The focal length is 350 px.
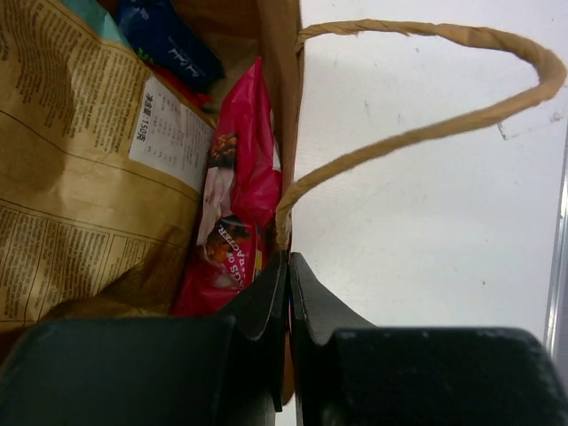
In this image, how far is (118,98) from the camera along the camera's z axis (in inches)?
7.82

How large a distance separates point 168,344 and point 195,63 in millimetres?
339

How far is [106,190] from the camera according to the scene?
0.201 m

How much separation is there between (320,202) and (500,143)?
0.783 feet

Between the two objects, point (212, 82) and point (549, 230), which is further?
point (549, 230)

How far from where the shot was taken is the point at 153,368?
3.1cm

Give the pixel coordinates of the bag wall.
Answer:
(280,80)

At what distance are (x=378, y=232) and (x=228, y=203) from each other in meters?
0.221

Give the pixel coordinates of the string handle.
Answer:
[426, 133]

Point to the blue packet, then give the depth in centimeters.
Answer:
(169, 40), 28.7 centimeters

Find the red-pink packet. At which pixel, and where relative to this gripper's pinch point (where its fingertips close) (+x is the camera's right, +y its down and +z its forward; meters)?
(235, 213), offset (-0.038, -0.022, 0.101)

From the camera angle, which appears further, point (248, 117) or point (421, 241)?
point (421, 241)

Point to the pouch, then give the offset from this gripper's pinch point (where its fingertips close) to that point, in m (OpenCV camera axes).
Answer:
(80, 177), offset (-0.116, -0.040, 0.042)

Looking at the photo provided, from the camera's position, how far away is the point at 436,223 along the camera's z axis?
1.386ft

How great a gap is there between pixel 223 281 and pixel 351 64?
0.294 m

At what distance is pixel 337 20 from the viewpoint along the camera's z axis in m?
0.398

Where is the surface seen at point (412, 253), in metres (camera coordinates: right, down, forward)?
(0.146, 0.042, 0.420)

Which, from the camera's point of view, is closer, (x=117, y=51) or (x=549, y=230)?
(x=117, y=51)

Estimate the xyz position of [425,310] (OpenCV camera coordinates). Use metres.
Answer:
(0.164, 0.112, 0.425)

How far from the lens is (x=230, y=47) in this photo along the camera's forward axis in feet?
1.260

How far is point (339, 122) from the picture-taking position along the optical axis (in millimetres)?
403

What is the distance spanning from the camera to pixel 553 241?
0.442 metres
